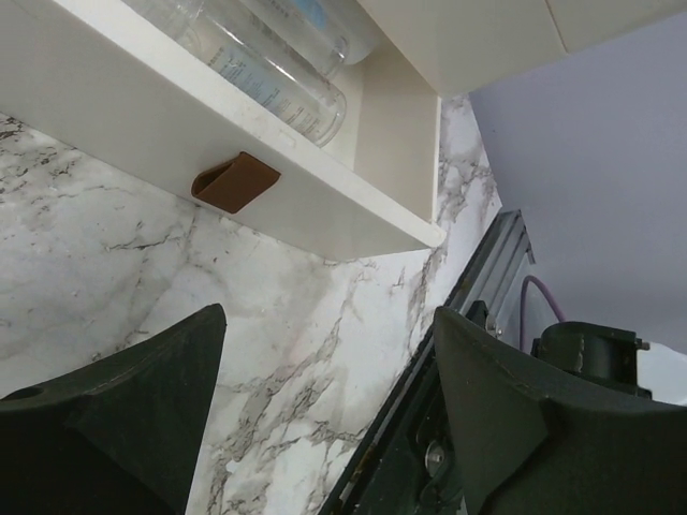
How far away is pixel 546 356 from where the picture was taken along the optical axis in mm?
342

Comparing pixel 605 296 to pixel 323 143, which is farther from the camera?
pixel 605 296

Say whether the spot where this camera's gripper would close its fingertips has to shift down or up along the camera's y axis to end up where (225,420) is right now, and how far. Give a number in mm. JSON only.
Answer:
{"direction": "down", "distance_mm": 62}

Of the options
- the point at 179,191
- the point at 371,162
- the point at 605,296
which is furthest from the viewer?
the point at 605,296

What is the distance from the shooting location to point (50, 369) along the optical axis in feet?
0.52

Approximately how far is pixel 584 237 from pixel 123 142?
1.971 feet

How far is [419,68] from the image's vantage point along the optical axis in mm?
248

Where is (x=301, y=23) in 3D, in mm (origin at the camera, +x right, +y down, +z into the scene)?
(-25, -130, 226)

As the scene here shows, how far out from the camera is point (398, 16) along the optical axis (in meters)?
0.21

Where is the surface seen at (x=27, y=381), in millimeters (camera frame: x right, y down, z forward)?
(-118, 44, 153)

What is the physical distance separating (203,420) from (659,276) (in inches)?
25.10

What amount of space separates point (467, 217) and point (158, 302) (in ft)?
1.24

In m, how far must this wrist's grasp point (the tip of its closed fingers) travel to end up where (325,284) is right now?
0.14

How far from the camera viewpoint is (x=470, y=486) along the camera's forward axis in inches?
4.21

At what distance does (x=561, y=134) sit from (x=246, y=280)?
1.581 feet

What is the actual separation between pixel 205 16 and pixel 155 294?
0.418ft

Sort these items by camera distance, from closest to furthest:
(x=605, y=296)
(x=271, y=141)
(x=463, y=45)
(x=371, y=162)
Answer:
(x=271, y=141)
(x=463, y=45)
(x=371, y=162)
(x=605, y=296)

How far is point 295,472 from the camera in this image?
248 mm

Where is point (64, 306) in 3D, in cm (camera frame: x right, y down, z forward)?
(-11.2, 1.7, 16.5)

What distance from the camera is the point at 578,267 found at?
0.62 metres

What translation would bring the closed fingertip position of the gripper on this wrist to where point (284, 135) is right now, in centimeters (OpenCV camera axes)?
(-1.7, -6.8, 1.5)

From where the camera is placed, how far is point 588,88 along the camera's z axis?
49.7cm

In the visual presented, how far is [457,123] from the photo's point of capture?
49.5 cm

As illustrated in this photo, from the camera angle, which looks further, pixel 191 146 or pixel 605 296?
pixel 605 296

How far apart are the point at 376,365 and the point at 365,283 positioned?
0.06m

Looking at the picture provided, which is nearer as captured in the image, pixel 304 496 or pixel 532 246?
pixel 304 496

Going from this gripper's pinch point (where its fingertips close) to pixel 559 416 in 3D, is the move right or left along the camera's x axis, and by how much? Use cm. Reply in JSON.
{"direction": "right", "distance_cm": 3.9}
